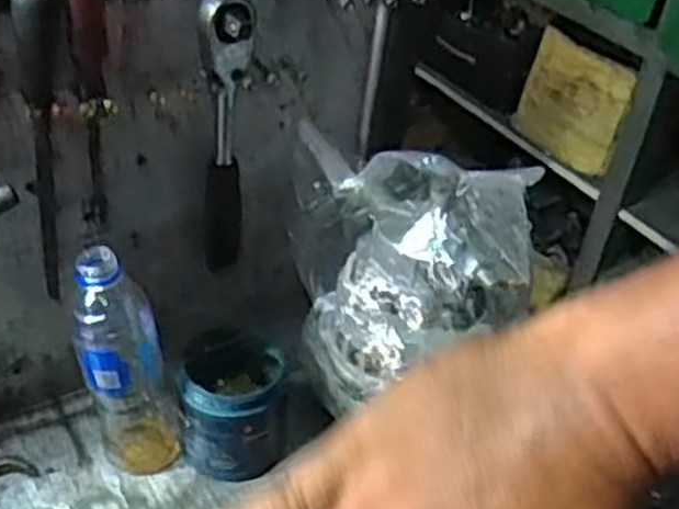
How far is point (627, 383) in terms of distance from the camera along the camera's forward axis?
27.5cm

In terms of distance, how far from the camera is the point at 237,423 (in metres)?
0.686

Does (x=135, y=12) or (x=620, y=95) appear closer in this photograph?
(x=135, y=12)

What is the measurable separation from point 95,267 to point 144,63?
0.493 ft

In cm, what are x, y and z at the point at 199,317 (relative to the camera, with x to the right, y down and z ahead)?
(-13.1, 5.9, 80.1)

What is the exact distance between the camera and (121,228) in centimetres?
71.2

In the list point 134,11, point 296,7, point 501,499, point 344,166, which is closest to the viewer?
point 501,499

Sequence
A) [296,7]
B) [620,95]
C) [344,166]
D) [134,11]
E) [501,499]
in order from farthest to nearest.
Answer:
[620,95] → [344,166] → [296,7] → [134,11] → [501,499]

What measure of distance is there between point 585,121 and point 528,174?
984 mm

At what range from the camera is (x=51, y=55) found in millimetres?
571

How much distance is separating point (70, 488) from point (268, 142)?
33.5 centimetres

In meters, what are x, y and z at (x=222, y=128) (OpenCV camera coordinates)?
(-0.092, -0.099, 0.682)

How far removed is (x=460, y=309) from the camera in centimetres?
65.0

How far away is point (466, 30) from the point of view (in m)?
1.713

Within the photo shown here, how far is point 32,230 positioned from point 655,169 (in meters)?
1.283

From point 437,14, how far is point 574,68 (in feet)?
1.183

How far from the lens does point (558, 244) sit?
166.1cm

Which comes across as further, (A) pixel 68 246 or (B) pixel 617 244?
(B) pixel 617 244

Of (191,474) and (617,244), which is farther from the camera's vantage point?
(617,244)

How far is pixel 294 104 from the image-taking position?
726 millimetres

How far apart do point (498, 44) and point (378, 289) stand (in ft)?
3.732

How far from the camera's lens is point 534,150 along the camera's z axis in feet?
5.387

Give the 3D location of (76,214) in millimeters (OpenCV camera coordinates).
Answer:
(-206, -31, 673)
